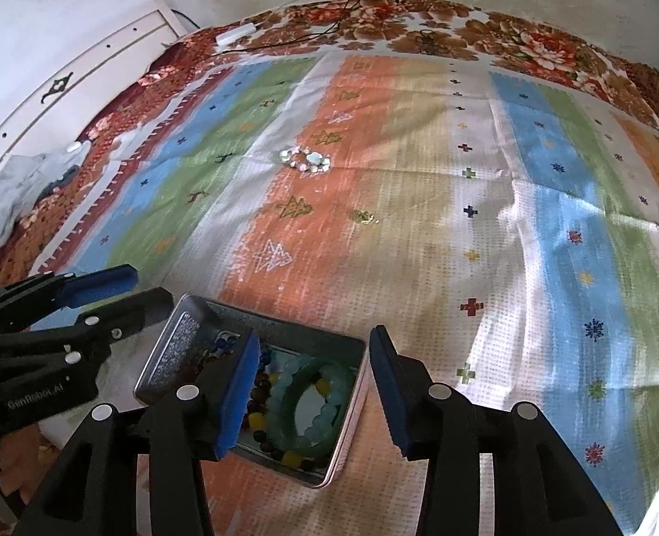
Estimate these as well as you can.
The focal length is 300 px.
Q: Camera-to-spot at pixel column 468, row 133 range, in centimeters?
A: 35.9 centimetres
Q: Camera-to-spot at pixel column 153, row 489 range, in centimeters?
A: 4.1 centimetres
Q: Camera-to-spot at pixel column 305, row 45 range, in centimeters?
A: 63.8 centimetres
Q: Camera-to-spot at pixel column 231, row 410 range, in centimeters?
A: 7.7 centimetres
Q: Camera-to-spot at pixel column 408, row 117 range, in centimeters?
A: 39.4 centimetres
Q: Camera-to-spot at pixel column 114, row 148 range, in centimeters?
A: 50.7 centimetres
